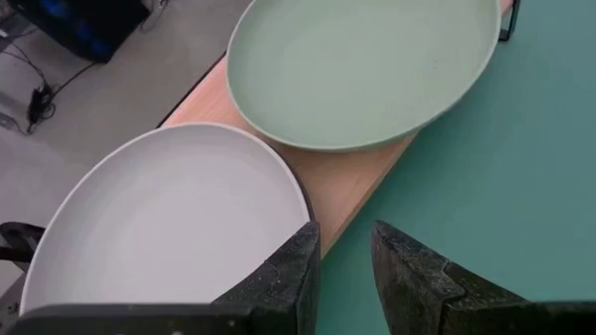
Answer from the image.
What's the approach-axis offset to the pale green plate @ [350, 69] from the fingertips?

around 7.3 in

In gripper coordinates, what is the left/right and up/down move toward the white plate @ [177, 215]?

left: 4.9 in, then down: 2.2 in

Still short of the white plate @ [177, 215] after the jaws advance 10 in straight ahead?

no

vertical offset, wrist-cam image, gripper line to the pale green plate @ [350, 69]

up: 2.1 in

